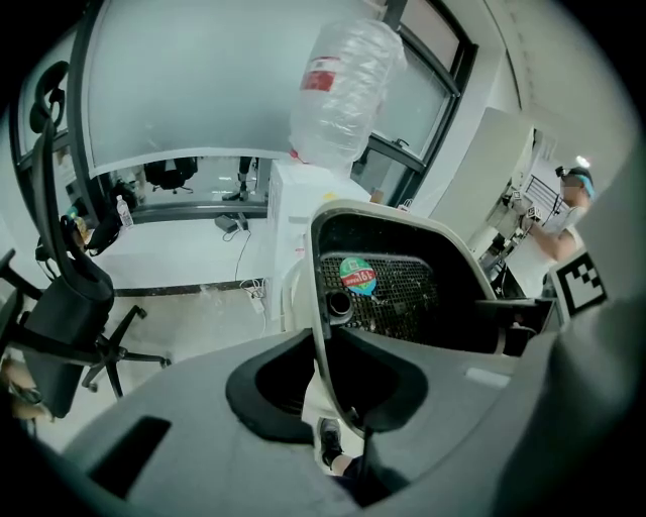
Operator: Depth of pixel [261, 142] from the viewer?
Robot: Roughly 73.3 centimeters from the viewpoint.
Operator: Please tell me the depth of the round green-and-red sticker near [358, 276] as seen from the camera.
Robot: I'd estimate 17.8 centimeters.
Operator: pixel [395, 266] vs pixel [278, 180], which is further away
Robot: pixel [278, 180]
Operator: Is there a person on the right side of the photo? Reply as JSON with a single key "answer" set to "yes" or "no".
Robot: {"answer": "yes"}
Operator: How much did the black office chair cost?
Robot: I can't tell its price from the photo.
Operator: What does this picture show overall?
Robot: It is a fisheye view of an indoor room with a light-rimmed, dark-meshed object near black gripper jaws, a large clear water bottle on a white stand, an office chair on the left and a person on the right.
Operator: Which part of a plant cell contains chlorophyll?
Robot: Chlorophyll is found in the chloroplasts.
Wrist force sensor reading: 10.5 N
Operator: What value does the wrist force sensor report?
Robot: The wrist force sensor reports 10.5 N.
Operator: Tell me the distance between the camera and pixel [388, 166].
Robot: Somewhere near 131.2 centimeters.
